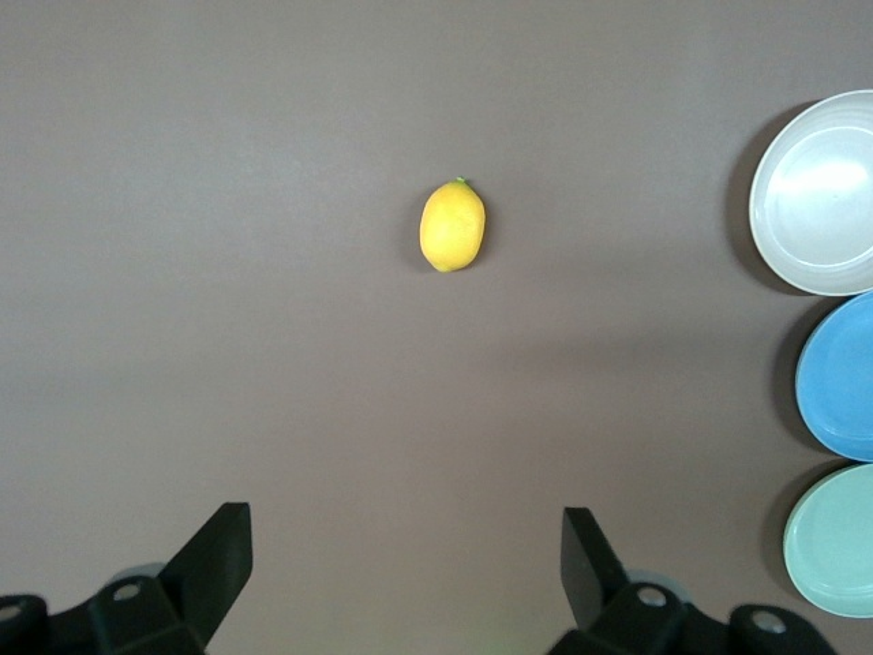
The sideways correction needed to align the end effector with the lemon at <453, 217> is 2.2 cm to the right.
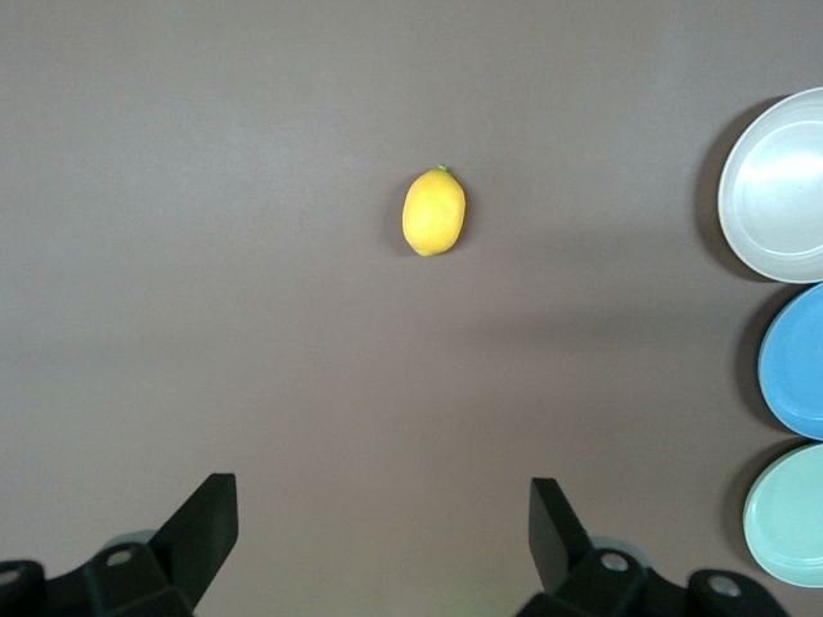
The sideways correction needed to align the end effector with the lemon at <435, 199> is 2.9 cm to the right.
